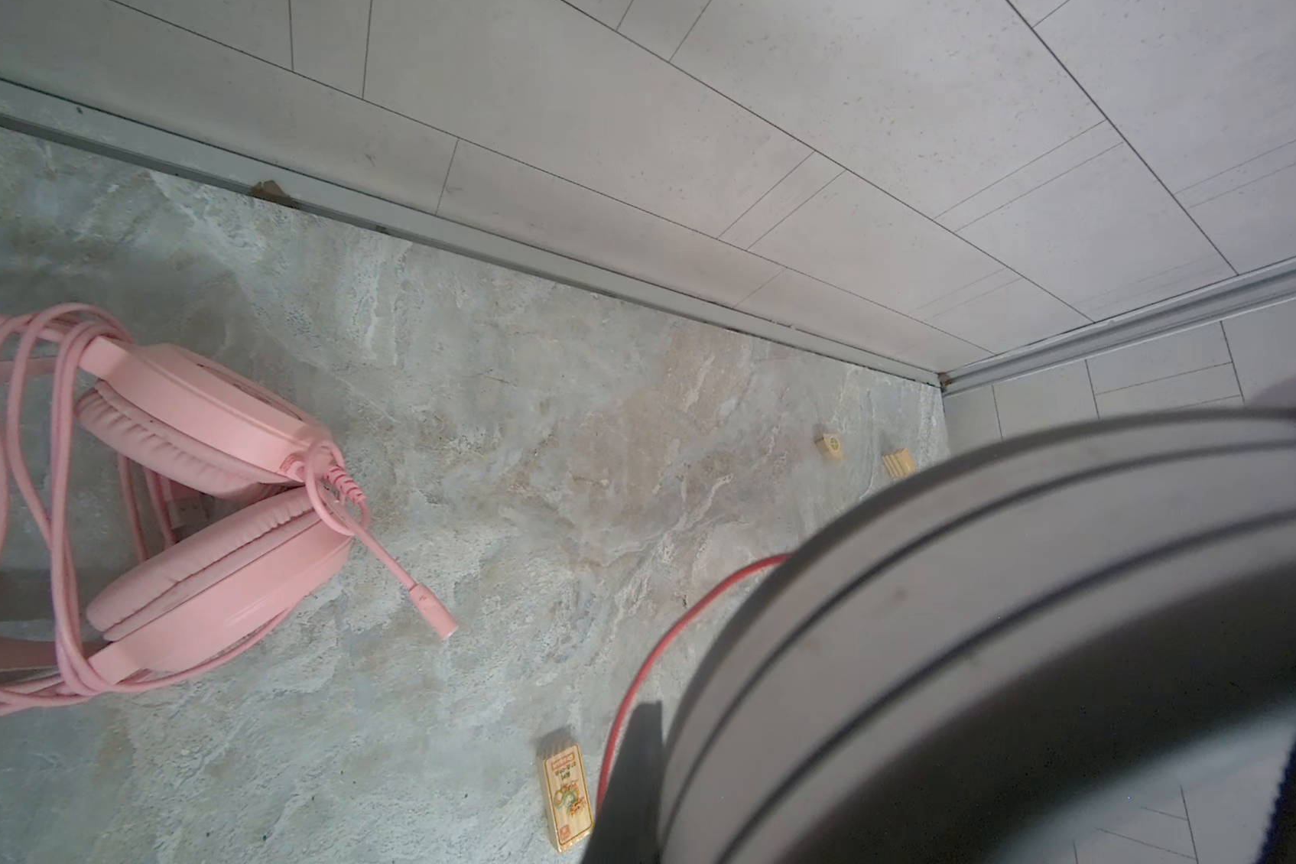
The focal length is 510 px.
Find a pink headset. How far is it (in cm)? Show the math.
Location: (211, 435)
Edges: (148, 346), (205, 671)
Span in pixels = √((205 − 148)² + (671 − 346)²) = 330 px
Real span ≈ 14.6 cm
Distance from the camera = focal length × real span / span in pixels = 510 × 14.6 / 330 = 22.6 cm
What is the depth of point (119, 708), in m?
0.270
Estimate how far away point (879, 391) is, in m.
0.719
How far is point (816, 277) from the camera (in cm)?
56.8
